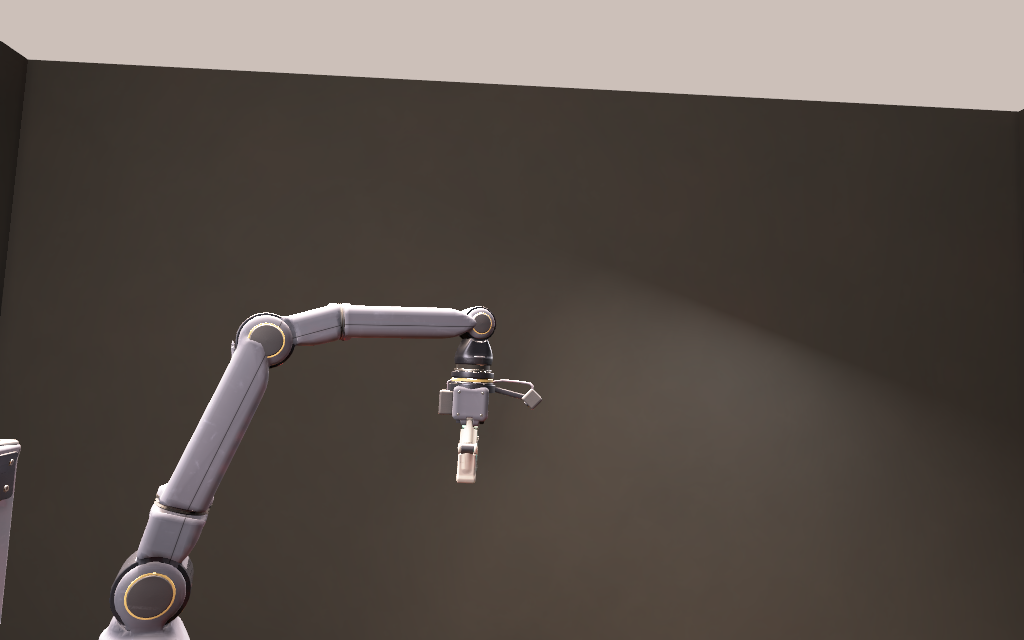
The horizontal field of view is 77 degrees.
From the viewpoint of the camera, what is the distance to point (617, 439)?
2.571 meters

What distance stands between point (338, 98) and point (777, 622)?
2.718 metres

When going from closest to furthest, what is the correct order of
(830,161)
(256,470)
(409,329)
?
(409,329) < (256,470) < (830,161)

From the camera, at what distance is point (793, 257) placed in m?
2.659

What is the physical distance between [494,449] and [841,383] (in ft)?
4.668

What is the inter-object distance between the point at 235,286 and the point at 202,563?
106.8 cm

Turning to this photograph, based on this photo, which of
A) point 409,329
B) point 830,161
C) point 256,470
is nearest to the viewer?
point 409,329

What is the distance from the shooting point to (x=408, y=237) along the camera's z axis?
2611mm

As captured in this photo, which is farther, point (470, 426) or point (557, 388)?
point (557, 388)

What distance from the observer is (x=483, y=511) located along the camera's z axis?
8.296 ft

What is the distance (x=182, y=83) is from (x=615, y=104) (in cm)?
176.6

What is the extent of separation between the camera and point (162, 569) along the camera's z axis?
76.6 centimetres

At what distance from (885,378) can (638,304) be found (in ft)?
3.430

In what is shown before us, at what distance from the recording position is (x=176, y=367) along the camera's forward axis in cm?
253.5

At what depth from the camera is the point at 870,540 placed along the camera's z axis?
2571mm

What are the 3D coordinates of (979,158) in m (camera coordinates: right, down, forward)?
(1.960, -0.677, 2.723)

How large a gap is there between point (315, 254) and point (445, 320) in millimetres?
1816

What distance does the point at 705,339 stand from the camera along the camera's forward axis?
2617 mm

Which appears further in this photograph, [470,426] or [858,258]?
[858,258]

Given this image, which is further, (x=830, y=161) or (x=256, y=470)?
(x=830, y=161)

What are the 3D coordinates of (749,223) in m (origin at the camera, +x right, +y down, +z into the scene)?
(0.974, -0.396, 2.665)

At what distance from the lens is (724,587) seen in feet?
8.319

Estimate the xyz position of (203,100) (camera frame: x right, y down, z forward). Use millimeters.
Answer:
(-1249, -889, 2629)
